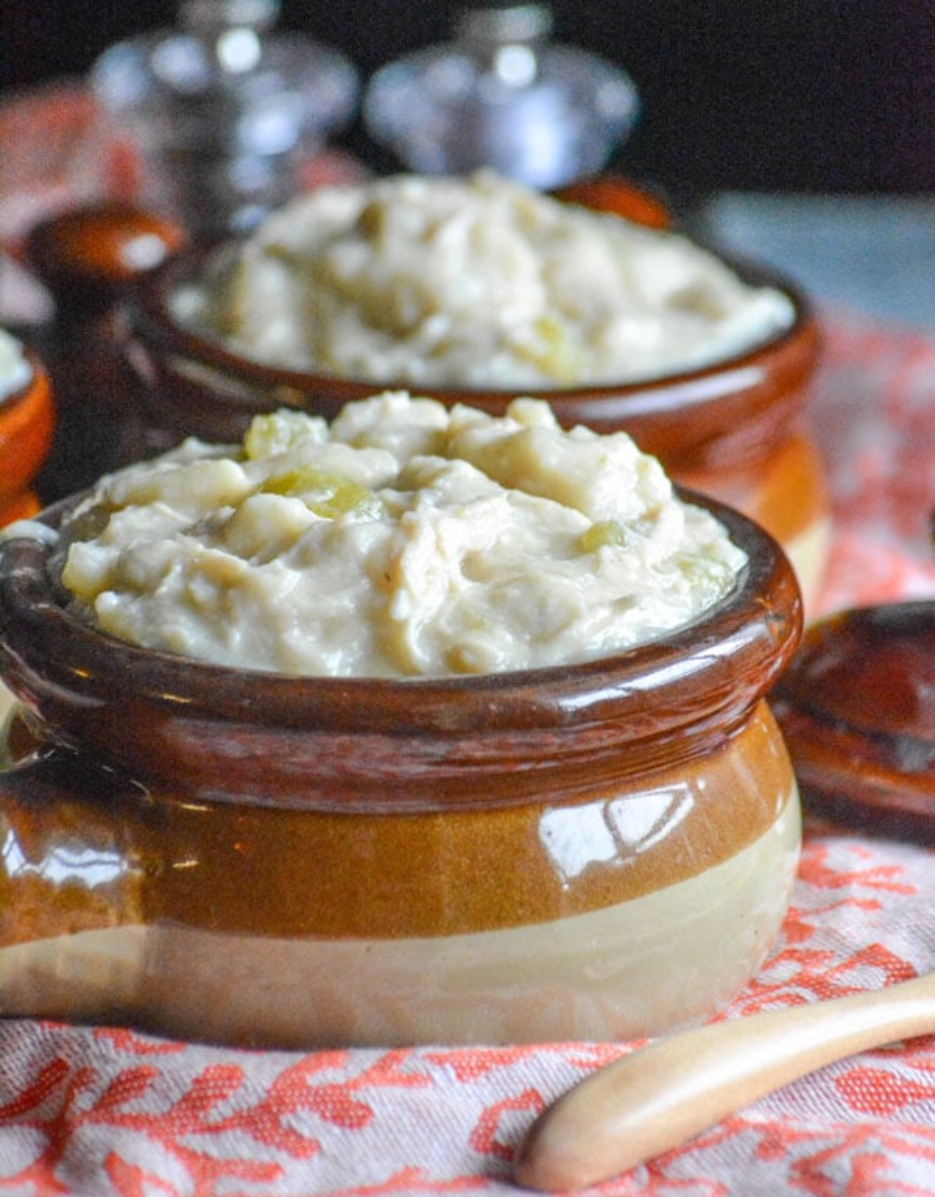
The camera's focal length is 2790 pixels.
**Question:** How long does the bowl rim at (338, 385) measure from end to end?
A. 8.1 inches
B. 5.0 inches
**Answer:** B

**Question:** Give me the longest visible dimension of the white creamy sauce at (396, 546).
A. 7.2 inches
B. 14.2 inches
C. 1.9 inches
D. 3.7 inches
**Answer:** D

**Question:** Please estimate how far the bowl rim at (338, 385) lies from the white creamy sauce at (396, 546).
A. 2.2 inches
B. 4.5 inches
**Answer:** B

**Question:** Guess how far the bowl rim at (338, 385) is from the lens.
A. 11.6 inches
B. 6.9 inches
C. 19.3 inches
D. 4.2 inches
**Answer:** C

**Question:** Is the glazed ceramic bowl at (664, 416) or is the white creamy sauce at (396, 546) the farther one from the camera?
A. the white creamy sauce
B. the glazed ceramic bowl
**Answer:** B

